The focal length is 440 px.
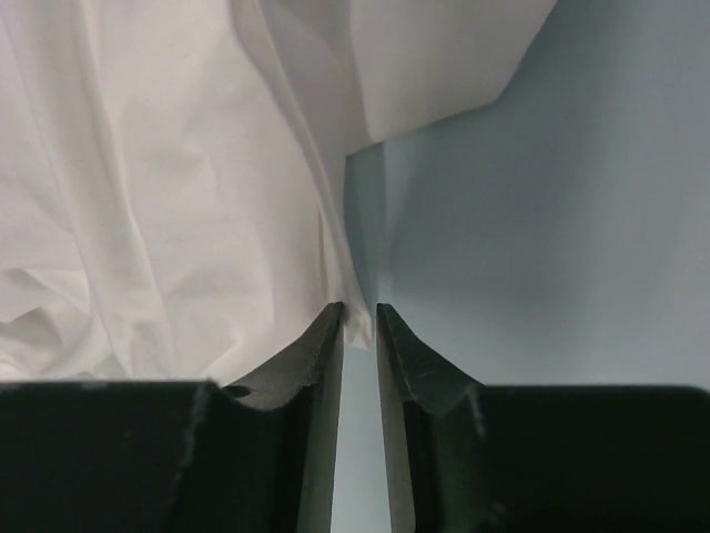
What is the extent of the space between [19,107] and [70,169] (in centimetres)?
2.8

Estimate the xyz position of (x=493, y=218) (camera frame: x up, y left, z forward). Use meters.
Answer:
(0.016, -0.042, 0.136)

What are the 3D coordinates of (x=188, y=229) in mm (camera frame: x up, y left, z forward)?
(16, 68, 171)

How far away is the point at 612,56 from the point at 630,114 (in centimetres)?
1.5

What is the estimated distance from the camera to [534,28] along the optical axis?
105 millimetres

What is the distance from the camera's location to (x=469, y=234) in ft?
0.466

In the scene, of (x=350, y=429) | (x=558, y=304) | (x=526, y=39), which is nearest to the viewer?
(x=526, y=39)

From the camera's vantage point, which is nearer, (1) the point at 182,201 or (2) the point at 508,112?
(2) the point at 508,112

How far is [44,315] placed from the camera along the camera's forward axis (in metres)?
0.264

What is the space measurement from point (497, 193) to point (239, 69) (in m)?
0.087

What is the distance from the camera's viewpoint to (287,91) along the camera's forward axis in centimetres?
13.2

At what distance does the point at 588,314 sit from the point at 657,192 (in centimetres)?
4.4

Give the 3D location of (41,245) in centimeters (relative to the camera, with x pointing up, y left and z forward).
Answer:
(1.1, 15.5, 20.9)

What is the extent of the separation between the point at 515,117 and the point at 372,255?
0.228 ft

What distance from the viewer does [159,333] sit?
21.6cm

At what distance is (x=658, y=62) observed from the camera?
100 mm

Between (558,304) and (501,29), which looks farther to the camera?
(558,304)

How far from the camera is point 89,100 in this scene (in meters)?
0.156

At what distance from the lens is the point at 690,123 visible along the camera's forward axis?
10.3 centimetres

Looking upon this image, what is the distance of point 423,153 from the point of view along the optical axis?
0.444ft

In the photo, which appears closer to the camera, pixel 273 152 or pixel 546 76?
pixel 546 76

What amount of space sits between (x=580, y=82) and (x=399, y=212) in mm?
65

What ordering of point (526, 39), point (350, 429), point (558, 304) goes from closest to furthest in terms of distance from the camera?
point (526, 39) < point (558, 304) < point (350, 429)
